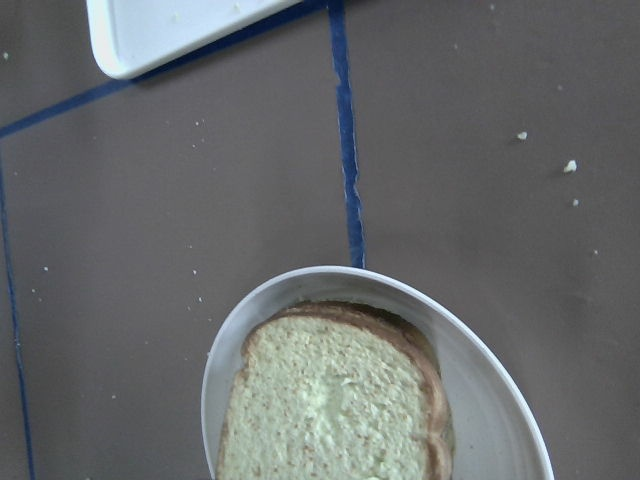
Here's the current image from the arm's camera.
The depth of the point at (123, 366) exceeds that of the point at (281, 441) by one hundred fifty-seven millimetres.
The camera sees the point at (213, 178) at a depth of three hundred ten millimetres.
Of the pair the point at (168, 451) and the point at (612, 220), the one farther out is the point at (168, 451).
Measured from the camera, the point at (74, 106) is three hundred eighty-eight millimetres away.
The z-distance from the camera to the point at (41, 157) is four hundred twenty-one millimetres.
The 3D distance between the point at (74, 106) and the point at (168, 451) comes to two hundred ninety-one millimetres.
